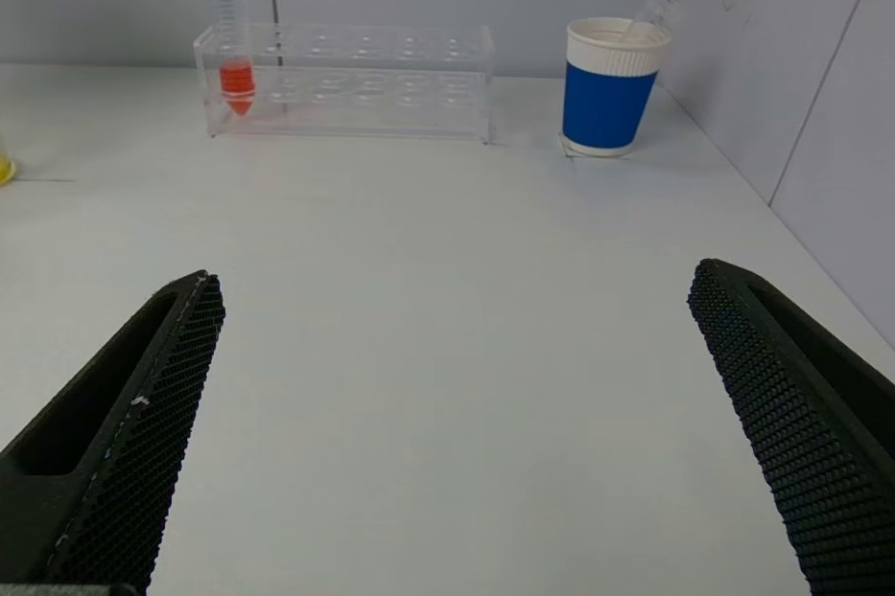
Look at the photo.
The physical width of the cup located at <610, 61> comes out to 6.3 centimetres.
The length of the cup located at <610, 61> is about 10.9 centimetres.
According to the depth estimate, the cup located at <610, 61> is 45.1 centimetres from the camera.
